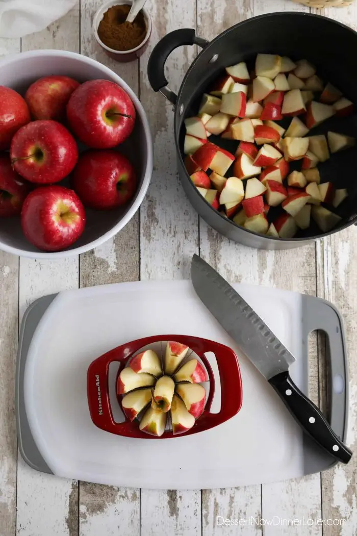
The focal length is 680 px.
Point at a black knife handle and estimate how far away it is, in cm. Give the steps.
Location: (309, 417)
Edge pixels: (275, 376), (348, 462)
Span in pixels = sqrt((348 - 275)^2 + (462 - 376)^2) = 113 px
Actual span ≈ 13.3 cm
Depth = focal length * actual span / span in pixels = 680 * 13.3 / 113 = 80.0 cm
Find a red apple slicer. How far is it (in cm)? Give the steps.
Location: (196, 348)
Edge pixels: (86, 392), (240, 378)
Span in pixels = sqrt((240 - 86)^2 + (392 - 378)^2) = 155 px
Actual span ≈ 17.8 cm
Depth = focal length * actual span / span in pixels = 680 * 17.8 / 155 = 78.1 cm
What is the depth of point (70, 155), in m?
0.71
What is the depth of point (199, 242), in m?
0.84
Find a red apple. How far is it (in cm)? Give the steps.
Location: (101, 113)
Edge pixels: (79, 85), (122, 141)
Span in pixels = sqrt((122 - 79)^2 + (141 - 85)^2) = 71 px
Actual span ≈ 7.4 cm
Depth = focal length * actual span / span in pixels = 680 * 7.4 / 71 = 70.9 cm
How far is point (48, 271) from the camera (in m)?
0.84
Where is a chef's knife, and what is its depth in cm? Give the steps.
Location: (263, 353)
Edge pixels: (192, 258), (347, 462)
Span in pixels = sqrt((347 - 192)^2 + (462 - 258)^2) = 256 px
Actual span ≈ 30.5 cm
Depth = focal length * actual span / span in pixels = 680 * 30.5 / 256 = 81.0 cm
